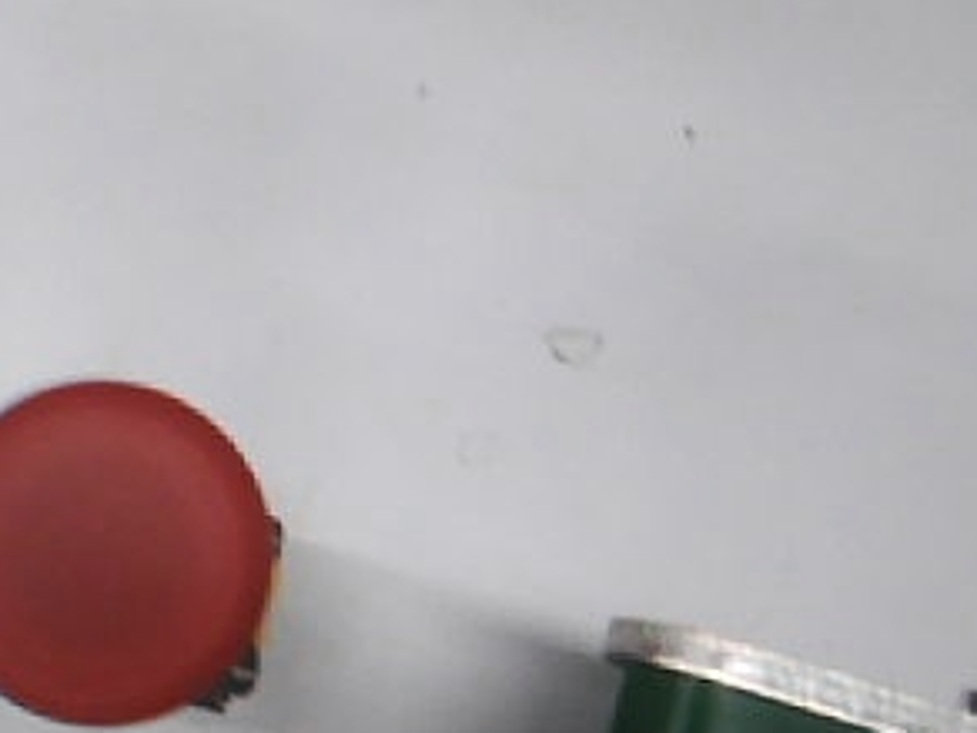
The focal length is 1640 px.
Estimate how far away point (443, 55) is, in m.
0.27
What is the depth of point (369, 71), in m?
0.27
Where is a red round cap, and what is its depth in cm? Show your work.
Pixel: (98, 527)
Edges: (102, 383), (102, 721)
Size in the image = 721 - 383 = 338 px
Physical size: about 3.8 cm
Depth = focal length * physical size / size in the image = 1640 * 3.8 / 338 = 18.4 cm
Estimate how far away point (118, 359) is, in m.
0.26
